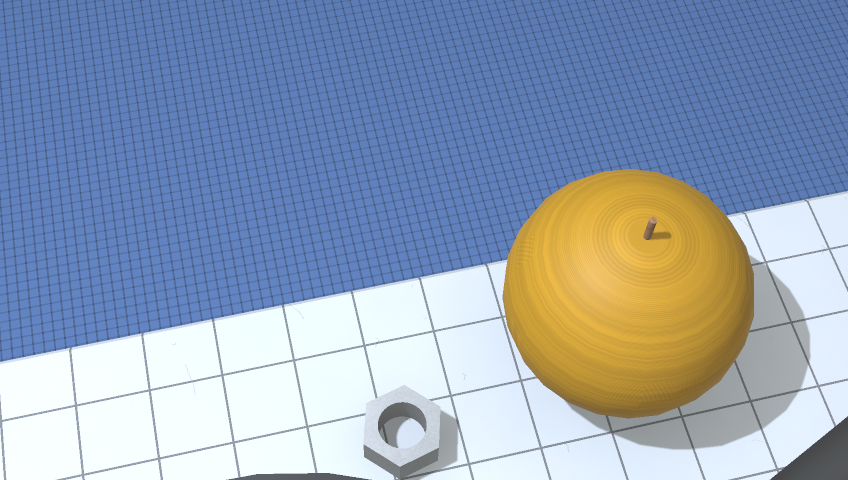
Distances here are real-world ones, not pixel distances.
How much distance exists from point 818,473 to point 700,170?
3.704ft

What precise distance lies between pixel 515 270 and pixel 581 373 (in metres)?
0.040

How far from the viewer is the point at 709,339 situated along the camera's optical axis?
379mm

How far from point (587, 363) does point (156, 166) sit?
1.068 metres

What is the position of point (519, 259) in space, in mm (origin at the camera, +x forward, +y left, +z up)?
(399, -31, -6)

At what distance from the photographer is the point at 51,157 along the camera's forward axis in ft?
4.542

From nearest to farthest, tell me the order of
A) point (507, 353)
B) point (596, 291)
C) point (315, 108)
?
point (596, 291) → point (507, 353) → point (315, 108)

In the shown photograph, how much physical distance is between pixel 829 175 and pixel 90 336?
0.841 metres

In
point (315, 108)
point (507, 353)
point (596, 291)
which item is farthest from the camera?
point (315, 108)

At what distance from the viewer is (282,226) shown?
52.97 inches

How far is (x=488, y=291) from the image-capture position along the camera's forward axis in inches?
17.95

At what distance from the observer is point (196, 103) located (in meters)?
1.425

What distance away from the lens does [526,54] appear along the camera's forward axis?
4.821 ft

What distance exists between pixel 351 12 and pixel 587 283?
116.6 centimetres

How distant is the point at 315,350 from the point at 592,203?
119 mm

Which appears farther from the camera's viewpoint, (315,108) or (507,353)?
(315,108)

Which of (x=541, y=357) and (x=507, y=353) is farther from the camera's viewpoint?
(x=507, y=353)

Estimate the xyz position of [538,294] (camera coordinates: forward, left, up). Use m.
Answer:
(0.387, -0.036, -0.017)

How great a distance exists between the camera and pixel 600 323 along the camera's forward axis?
375 mm

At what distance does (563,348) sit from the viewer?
0.384 m

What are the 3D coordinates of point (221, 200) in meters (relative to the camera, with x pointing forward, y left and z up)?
(1.361, 0.227, 0.044)

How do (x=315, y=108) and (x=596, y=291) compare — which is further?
(x=315, y=108)

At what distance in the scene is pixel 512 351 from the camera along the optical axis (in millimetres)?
444
